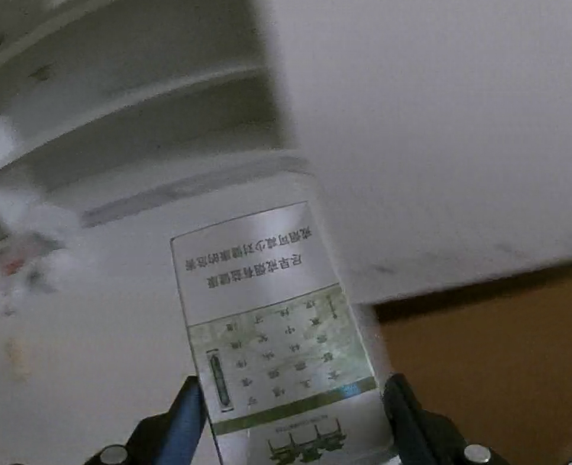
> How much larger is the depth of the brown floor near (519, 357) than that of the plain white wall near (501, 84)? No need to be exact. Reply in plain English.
8 in behind.
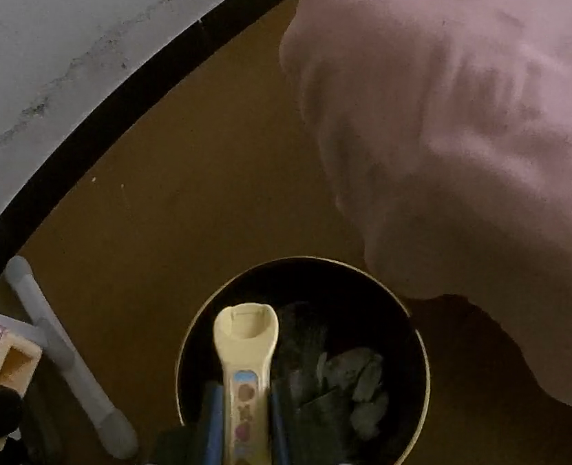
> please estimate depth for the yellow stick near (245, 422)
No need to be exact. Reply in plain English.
4 in from the camera.
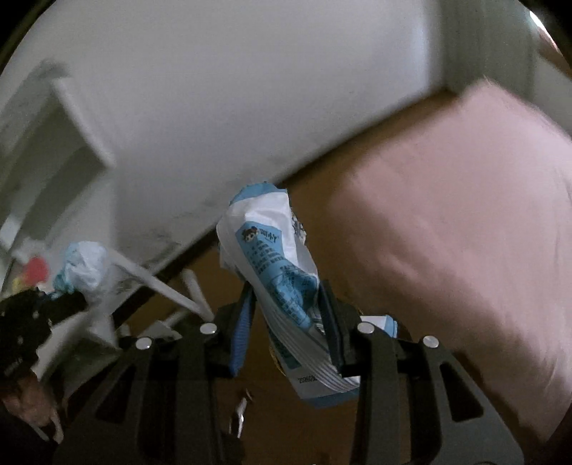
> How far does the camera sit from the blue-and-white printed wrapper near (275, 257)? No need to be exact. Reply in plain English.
4 in.
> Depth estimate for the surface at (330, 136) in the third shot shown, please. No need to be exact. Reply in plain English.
Roughly 44 in.
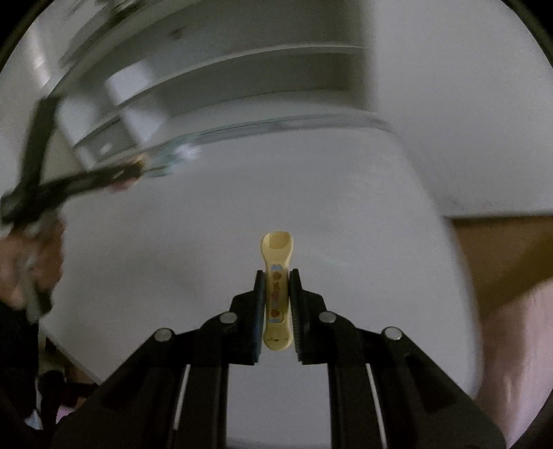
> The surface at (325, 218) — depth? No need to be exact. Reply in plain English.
It's about 7 in away.
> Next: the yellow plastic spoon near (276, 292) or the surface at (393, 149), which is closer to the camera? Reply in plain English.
The yellow plastic spoon near (276, 292) is nearer.
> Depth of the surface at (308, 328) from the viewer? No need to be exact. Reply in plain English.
Around 3 in.
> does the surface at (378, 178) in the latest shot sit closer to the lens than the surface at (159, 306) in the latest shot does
No
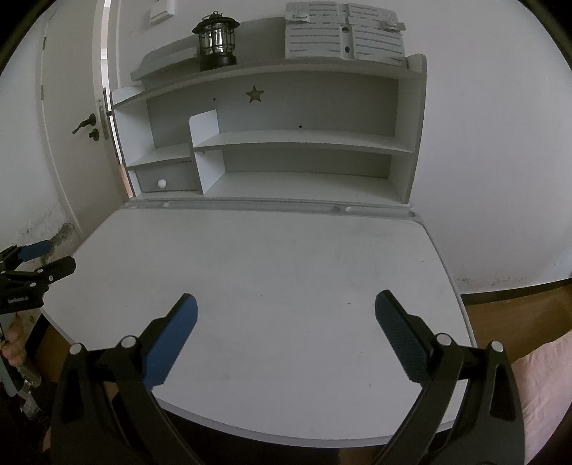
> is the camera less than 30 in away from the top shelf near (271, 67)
Yes
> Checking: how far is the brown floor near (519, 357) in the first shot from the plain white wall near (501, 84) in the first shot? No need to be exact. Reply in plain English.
Around 27 in, point to point.
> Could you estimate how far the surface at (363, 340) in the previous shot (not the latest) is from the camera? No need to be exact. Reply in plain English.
Somewhere near 3 in.
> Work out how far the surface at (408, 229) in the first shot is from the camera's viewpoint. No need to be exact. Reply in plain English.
Its depth is about 31 in.
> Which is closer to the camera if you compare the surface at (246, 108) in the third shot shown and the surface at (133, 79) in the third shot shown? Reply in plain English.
The surface at (133, 79) in the third shot shown, it seems.
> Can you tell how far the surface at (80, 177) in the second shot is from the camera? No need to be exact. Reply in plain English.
Depth: 33 in.
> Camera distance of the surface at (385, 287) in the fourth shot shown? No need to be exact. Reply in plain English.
Maybe 5 in.
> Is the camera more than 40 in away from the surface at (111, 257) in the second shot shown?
No
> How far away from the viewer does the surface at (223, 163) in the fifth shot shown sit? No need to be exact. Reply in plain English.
About 23 in from the camera.
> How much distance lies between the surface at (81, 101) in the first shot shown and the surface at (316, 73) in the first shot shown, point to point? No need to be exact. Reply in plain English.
Around 15 in.
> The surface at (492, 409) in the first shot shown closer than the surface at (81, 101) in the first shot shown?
No
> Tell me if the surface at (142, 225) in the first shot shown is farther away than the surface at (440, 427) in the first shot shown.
Yes
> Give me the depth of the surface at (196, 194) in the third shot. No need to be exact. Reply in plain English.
Its depth is about 33 in.
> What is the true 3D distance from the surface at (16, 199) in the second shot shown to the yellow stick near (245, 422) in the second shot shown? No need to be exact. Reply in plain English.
I get 34 in.
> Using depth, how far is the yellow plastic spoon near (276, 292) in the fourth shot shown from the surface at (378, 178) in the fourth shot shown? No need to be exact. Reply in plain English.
Roughly 7 in.
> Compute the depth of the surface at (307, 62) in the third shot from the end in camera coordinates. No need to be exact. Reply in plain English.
29 in or so.
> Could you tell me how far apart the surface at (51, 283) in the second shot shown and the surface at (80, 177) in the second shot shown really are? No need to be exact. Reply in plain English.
Somewhere around 10 in.
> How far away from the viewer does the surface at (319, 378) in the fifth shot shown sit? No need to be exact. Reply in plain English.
Approximately 7 in.
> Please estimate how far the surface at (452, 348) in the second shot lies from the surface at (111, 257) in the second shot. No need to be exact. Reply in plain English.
They're about 24 in apart.
